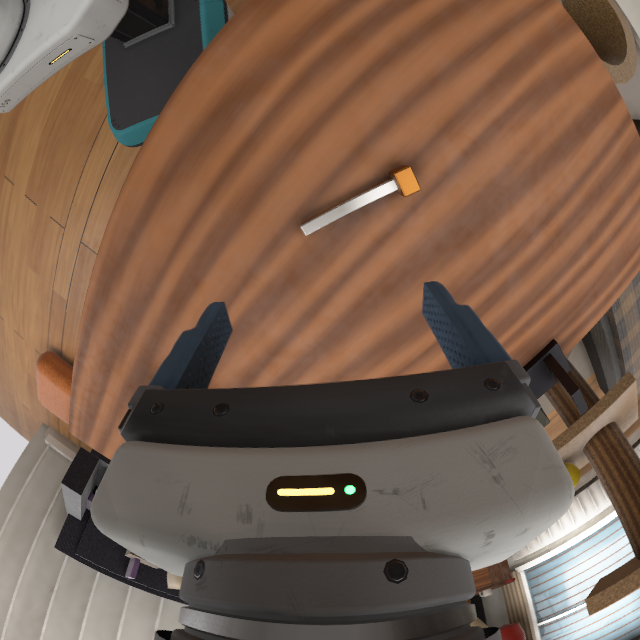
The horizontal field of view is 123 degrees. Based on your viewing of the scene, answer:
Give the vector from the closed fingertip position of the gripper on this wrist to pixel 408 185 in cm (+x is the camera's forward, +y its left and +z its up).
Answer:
(10.1, -8.5, 12.5)

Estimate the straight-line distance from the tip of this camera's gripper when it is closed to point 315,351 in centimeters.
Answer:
24.3

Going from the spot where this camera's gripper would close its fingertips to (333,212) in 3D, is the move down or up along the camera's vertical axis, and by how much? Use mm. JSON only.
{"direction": "up", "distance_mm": 104}

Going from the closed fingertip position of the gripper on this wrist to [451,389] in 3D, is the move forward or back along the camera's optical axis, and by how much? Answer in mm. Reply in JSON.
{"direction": "back", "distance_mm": 95}

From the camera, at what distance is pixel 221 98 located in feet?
0.79

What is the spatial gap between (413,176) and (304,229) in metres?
0.12

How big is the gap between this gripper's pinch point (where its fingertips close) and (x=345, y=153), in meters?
0.20

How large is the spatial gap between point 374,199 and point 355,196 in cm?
2.0

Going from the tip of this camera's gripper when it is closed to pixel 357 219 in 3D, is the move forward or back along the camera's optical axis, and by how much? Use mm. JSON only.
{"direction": "forward", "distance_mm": 147}

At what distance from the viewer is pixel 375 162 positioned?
0.914 ft

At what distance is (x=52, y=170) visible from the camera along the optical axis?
88.4 centimetres

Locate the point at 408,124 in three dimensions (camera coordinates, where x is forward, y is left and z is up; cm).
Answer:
(25.5, -9.2, 20.4)

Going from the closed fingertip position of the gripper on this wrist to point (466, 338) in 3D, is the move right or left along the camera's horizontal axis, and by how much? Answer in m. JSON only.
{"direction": "right", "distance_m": 0.055}

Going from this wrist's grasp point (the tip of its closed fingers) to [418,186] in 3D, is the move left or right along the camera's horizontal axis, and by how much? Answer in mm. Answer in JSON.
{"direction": "right", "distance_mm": 95}

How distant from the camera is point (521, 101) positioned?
0.22 metres

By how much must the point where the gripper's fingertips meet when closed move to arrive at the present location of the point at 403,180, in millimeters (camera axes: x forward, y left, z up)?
(99, -79, 129)

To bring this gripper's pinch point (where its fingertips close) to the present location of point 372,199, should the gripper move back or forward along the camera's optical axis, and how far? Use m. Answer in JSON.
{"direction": "forward", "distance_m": 0.123}

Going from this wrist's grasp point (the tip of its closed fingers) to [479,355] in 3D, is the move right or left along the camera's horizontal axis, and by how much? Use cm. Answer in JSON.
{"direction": "right", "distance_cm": 5.6}

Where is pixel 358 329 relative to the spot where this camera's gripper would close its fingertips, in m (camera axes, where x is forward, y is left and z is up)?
(0.219, -0.047, -0.020)
